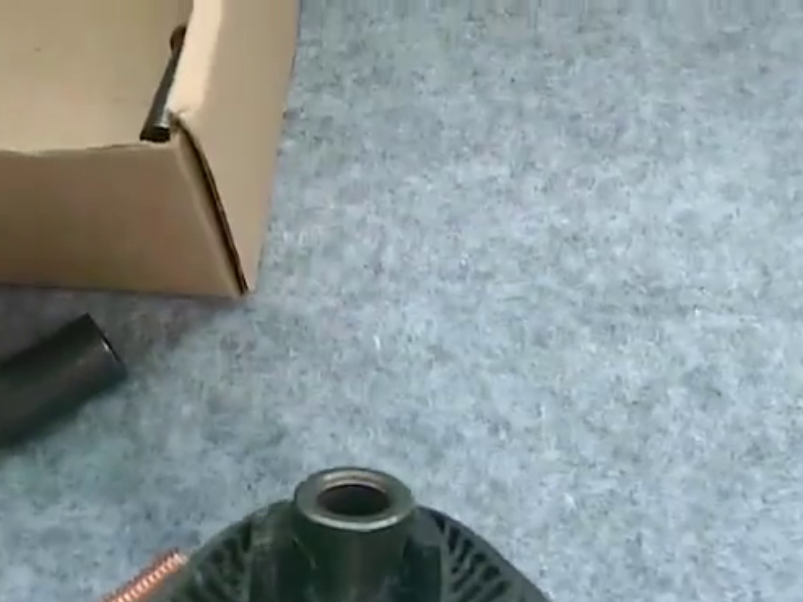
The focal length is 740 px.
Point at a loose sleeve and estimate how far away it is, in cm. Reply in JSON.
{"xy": [44, 378], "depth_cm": 17.1}
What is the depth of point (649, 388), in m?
0.188
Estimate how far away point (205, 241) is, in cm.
16.7
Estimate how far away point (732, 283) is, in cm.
20.2
